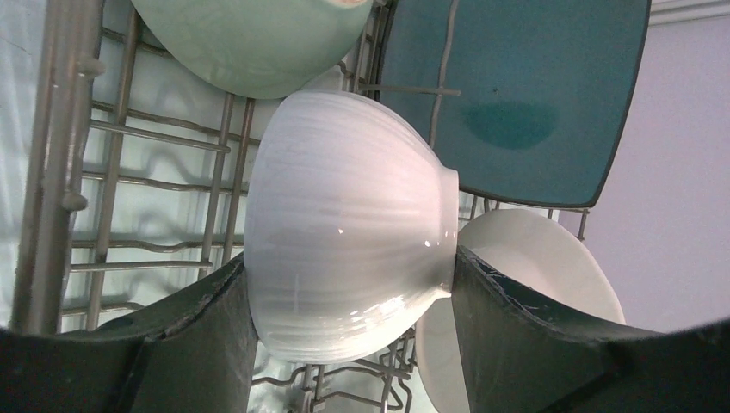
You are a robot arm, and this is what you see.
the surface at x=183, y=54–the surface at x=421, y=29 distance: 0.150 meters.
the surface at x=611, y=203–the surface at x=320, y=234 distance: 0.749 meters.
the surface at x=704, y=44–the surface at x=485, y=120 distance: 0.616 meters.
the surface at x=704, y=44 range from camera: 0.595 meters.
